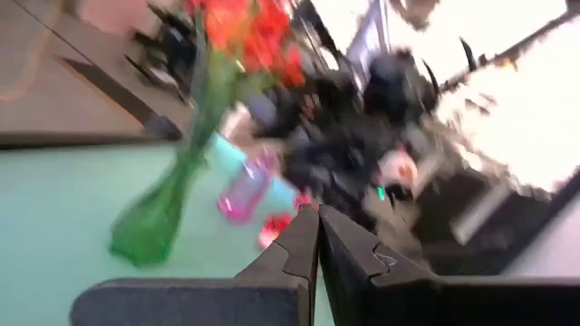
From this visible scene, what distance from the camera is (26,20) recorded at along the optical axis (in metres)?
3.146

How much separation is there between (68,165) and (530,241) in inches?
33.24

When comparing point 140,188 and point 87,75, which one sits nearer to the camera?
point 140,188

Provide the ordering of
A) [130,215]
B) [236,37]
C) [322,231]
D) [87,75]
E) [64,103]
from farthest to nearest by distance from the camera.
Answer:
[87,75] > [64,103] > [130,215] > [236,37] > [322,231]

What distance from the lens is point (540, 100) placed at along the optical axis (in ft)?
9.979

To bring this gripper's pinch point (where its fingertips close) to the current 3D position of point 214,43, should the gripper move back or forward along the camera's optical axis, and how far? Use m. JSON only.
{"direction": "forward", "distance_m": 0.154}

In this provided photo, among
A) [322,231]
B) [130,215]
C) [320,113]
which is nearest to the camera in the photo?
[322,231]

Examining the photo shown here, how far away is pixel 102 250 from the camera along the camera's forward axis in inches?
11.50

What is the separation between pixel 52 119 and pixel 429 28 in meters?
3.429

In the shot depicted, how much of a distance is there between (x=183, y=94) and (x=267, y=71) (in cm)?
414.8

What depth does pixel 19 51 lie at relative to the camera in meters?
2.465

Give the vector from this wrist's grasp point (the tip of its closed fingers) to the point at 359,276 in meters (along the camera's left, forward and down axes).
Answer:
(-0.004, -0.047, 0.004)

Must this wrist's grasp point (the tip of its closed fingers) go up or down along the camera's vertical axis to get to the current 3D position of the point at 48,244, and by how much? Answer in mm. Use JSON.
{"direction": "down", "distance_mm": 53}

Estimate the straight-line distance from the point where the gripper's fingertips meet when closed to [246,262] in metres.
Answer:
0.343

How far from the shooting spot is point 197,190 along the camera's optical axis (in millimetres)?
514

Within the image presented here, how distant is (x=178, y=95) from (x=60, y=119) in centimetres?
215.8

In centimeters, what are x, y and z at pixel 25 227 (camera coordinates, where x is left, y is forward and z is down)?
(24.2, 26.4, 5.6)

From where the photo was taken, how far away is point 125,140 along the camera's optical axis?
1.601ft

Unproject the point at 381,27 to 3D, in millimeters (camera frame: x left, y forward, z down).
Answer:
(-327, 1068, -506)

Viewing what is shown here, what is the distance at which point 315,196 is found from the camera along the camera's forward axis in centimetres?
87.3

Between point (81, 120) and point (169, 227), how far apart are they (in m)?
2.361

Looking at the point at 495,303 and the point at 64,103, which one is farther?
the point at 64,103

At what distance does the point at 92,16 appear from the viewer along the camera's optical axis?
173.31 inches

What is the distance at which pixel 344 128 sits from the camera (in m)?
0.414

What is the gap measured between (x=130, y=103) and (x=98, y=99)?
1.159 ft

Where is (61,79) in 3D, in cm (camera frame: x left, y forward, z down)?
(199.9, 250.6, -74.7)

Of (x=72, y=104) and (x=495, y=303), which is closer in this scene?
(x=495, y=303)
